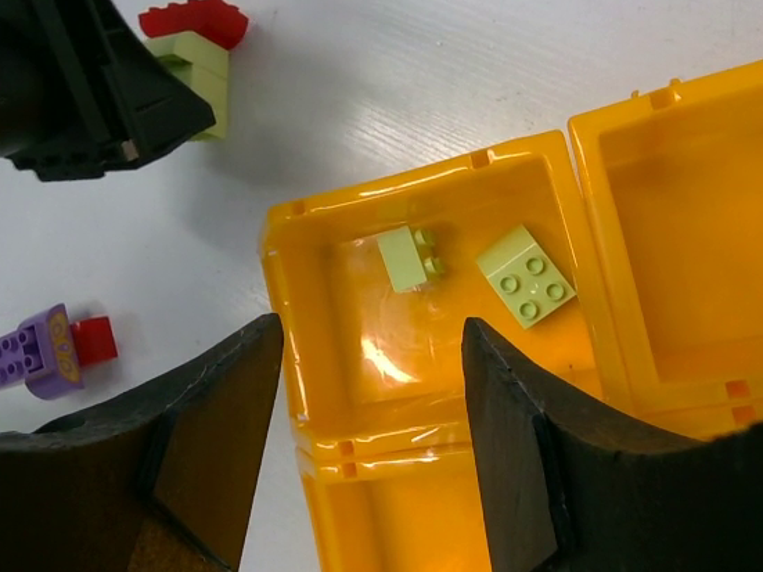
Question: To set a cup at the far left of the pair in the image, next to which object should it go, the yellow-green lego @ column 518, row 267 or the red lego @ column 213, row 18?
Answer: the red lego

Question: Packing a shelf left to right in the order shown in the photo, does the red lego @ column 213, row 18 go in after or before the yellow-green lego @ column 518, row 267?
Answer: before

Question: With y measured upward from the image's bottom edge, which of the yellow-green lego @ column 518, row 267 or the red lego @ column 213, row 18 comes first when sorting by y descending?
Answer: the red lego

